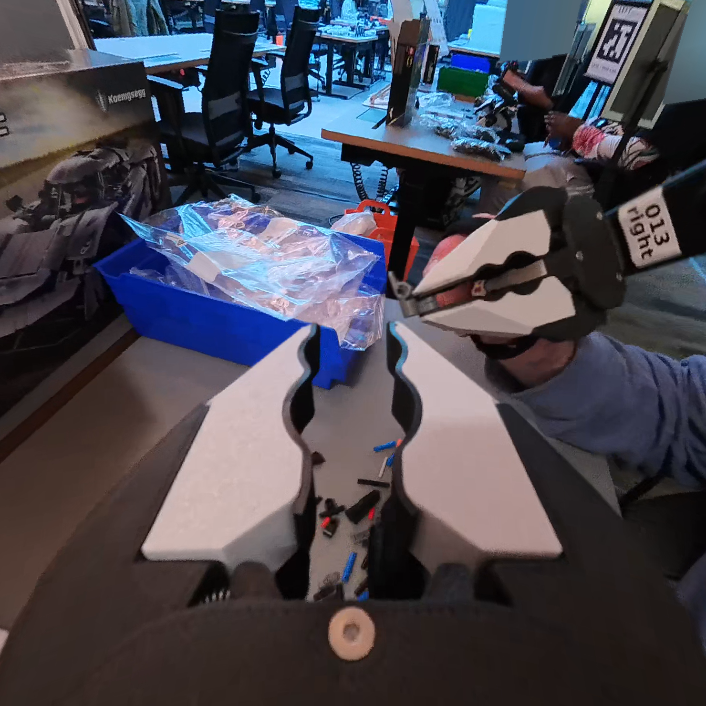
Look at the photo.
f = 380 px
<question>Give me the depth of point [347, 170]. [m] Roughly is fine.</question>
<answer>3.39 m</answer>
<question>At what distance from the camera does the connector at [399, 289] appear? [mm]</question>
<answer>175 mm</answer>
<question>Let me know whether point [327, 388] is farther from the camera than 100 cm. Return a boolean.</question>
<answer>false</answer>
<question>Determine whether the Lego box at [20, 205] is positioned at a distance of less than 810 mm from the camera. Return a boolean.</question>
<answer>true</answer>
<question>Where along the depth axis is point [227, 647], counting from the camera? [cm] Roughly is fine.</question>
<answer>5 cm</answer>
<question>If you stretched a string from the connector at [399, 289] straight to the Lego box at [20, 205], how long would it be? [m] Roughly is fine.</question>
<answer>0.39 m</answer>
